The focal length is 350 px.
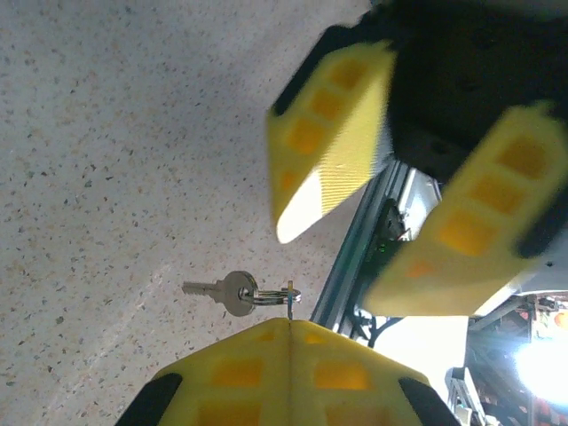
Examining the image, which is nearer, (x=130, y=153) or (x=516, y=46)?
(x=516, y=46)

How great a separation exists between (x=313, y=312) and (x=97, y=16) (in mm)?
296

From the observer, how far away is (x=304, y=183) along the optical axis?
0.099m

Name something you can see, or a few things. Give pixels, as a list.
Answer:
- key ring [271,295]
- small silvery key [290,306]

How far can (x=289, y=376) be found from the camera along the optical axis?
0.062 m

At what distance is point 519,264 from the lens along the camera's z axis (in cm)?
7.6

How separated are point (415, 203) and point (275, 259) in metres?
0.389

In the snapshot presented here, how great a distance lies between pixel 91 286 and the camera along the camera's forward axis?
184mm

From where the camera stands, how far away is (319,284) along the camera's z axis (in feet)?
1.181

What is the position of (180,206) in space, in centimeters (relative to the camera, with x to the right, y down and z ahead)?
(-6.9, -0.4, 23.1)

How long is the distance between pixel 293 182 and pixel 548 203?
0.062 m

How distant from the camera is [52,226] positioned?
6.74 inches

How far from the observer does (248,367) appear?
0.228ft

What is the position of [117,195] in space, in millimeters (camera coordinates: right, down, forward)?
(-96, -10, 198)

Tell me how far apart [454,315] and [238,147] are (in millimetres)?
217

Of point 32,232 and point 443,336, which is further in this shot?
point 443,336

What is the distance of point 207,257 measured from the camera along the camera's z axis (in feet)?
0.809

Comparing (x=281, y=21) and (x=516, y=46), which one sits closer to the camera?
(x=516, y=46)
